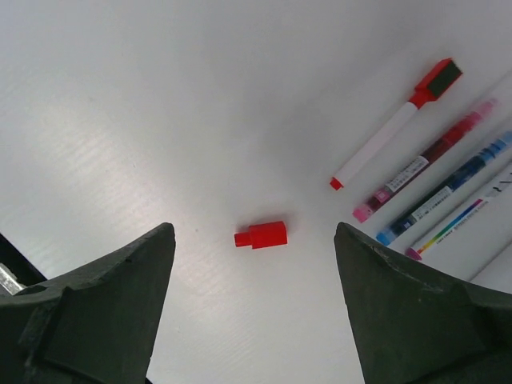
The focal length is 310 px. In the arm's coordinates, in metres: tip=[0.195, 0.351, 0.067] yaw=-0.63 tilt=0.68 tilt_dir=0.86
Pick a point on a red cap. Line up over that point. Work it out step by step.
Red cap: at (262, 236)
Where the gripper would land: (248, 199)
Gap right in the image ≈ 0.009 m
Gap up in the image ≈ -0.022 m
Image right, in the arm's axes = (cos(yaw), sin(yaw)) = (cos(-0.63), sin(-0.63)) = (0.808, -0.589)
Image up, in the arm's axes = (-sin(yaw), cos(yaw)) = (0.589, 0.808)
Move = gap right × image right + gap up × image up = 0.009 × (0.808, -0.589) + (-0.022) × (0.589, 0.808) = (-0.006, -0.023) m
Goal = tip + move = (0.195, 0.351) + (-0.006, -0.023) = (0.189, 0.328) m
Distance to move = √((-0.006)² + (-0.023)²) = 0.024 m
Lined up to begin with (within 0.02 m)? 0.024 ≥ 0.02, so no
